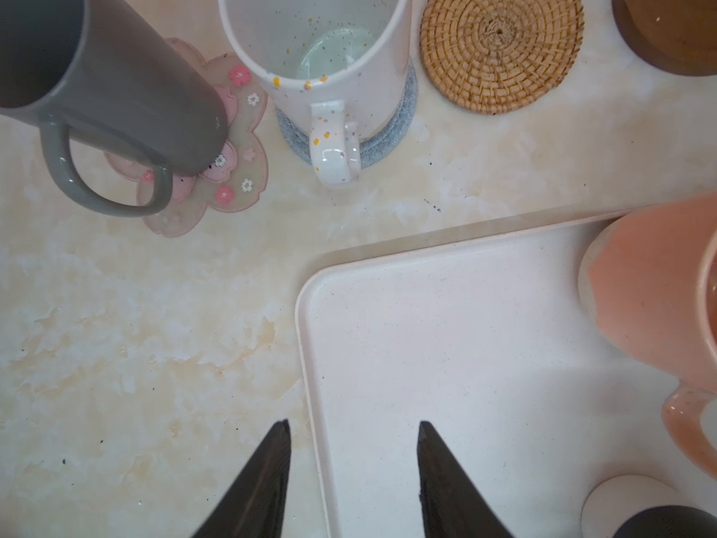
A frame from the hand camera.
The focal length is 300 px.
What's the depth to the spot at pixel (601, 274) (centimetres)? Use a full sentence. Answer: The spot at pixel (601, 274) is at a depth of 17.0 cm.
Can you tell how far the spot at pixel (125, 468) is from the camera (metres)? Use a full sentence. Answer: The camera sees the spot at pixel (125, 468) at a depth of 0.260 m.
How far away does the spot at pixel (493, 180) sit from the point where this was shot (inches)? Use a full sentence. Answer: The estimated depth of the spot at pixel (493, 180) from the camera is 8.5 in.
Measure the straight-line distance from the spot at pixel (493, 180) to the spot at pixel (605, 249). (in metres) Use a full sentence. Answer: Measured in 3D, the distance from the spot at pixel (493, 180) to the spot at pixel (605, 249) is 0.078 m.
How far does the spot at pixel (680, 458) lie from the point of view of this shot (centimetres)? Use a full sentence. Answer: The spot at pixel (680, 458) lies at roughly 20.0 cm from the camera.
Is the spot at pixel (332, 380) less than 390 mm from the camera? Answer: yes
